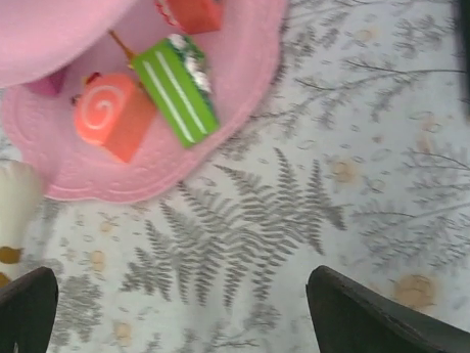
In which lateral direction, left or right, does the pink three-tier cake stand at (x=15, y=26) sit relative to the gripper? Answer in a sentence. The pink three-tier cake stand at (x=15, y=26) lies to the gripper's left.
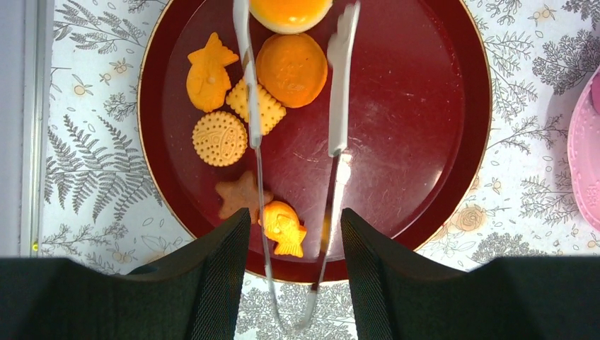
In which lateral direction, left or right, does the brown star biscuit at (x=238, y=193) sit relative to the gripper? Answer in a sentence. The brown star biscuit at (x=238, y=193) lies to the gripper's left.
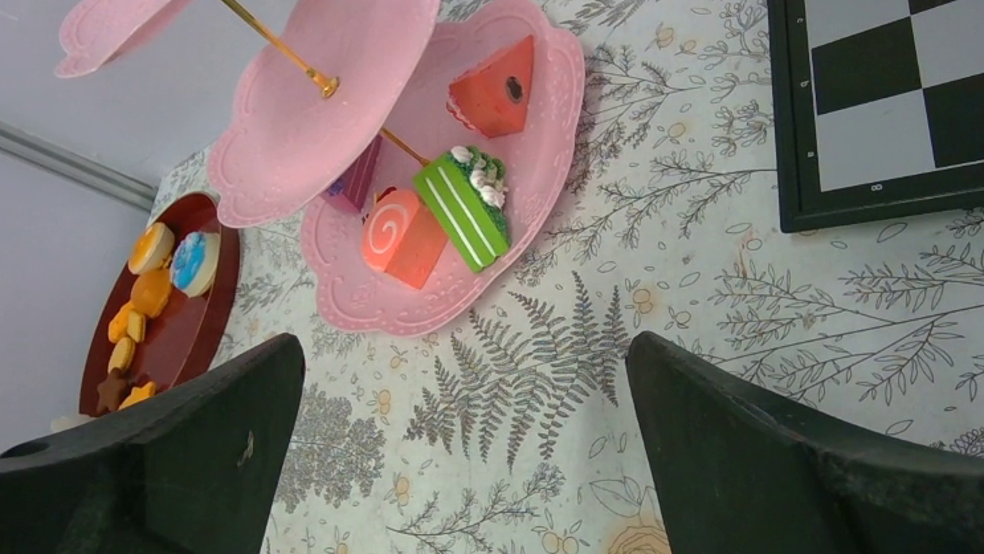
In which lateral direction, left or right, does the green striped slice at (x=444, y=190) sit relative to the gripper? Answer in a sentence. The green striped slice at (x=444, y=190) lies to the gripper's left.
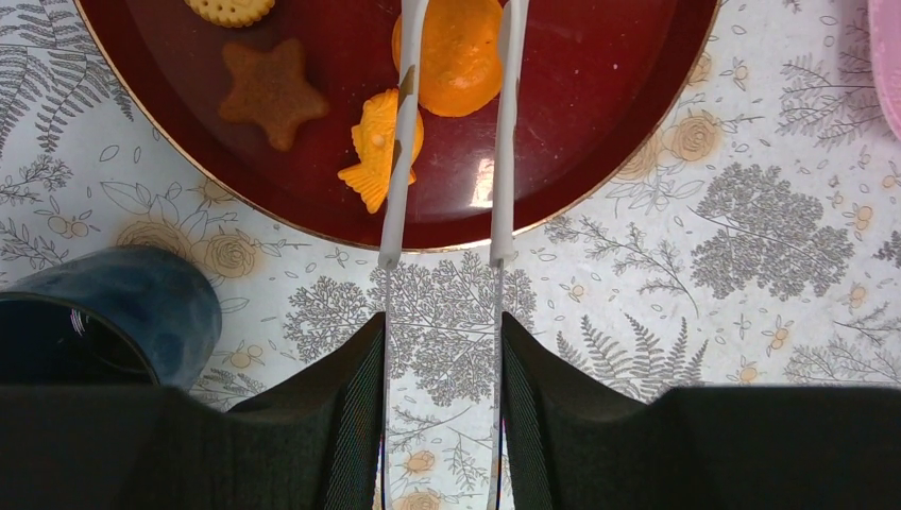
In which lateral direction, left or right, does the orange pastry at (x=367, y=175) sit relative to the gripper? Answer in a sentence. The orange pastry at (x=367, y=175) lies to the gripper's left.
